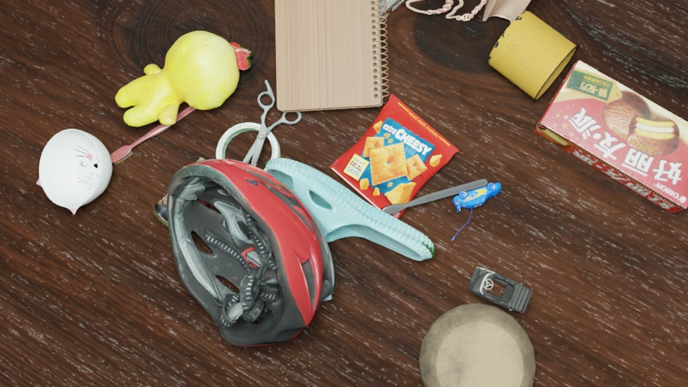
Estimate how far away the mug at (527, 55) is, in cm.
101.2
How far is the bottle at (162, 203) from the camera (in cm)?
101.1
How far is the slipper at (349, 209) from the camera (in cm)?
96.7
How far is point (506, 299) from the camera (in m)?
0.939
